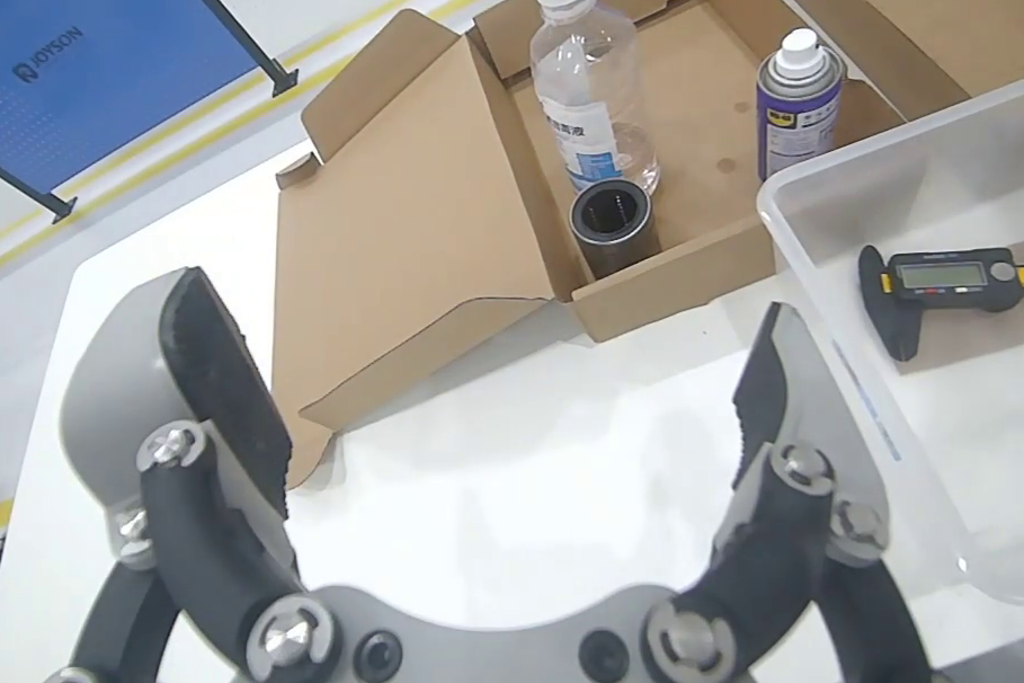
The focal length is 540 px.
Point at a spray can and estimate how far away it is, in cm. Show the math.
Position in the image: (799, 85)
Edges: (757, 103), (838, 106)
Size in the image = sqrt((838 - 757)^2 + (106 - 103)^2) = 81 px
Real size ≈ 4.3 cm
Depth = focal length * real size / size in the image = 540 * 4.3 / 81 = 28.7 cm
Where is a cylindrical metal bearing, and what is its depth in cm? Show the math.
Position in the image: (614, 225)
Edges: (577, 240), (651, 206)
Size in the image = sqrt((651 - 577)^2 + (240 - 206)^2) = 81 px
Real size ≈ 4.8 cm
Depth = focal length * real size / size in the image = 540 * 4.8 / 81 = 32.0 cm
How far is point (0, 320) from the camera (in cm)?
262.1
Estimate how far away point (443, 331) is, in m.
0.32
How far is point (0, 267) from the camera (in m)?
2.94
